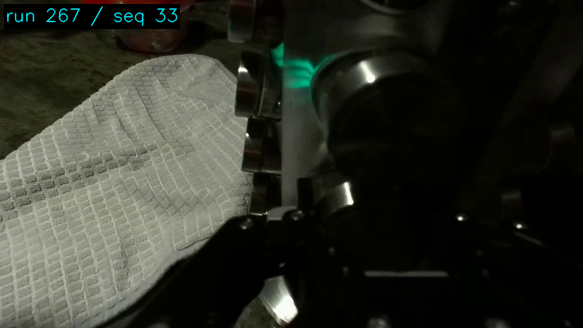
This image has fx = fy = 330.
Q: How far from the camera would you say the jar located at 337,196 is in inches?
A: 5
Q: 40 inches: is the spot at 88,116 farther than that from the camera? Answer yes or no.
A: no
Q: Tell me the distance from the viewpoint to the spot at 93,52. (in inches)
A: 26
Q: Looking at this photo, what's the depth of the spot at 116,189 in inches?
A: 16
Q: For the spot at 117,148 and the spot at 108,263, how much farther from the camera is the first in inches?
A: 4
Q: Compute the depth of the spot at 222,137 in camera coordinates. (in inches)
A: 18
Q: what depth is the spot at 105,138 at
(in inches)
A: 17
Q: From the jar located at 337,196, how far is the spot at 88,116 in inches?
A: 18
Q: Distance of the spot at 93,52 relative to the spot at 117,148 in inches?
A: 13
